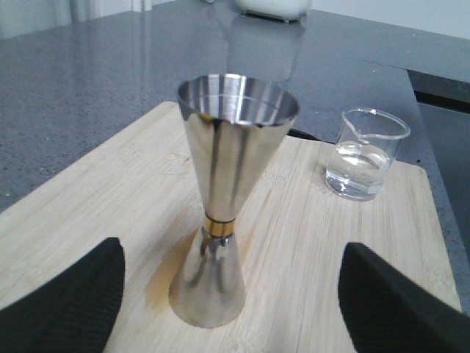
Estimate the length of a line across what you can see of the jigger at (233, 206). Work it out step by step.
Actual span ≈ 12.0 cm
Opposite edges: (228, 322), (239, 75)
Apparent span = √((239 − 228)² + (322 − 75)²) = 247 px
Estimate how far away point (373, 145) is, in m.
0.266
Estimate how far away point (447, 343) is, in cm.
6.6
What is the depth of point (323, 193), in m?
0.292
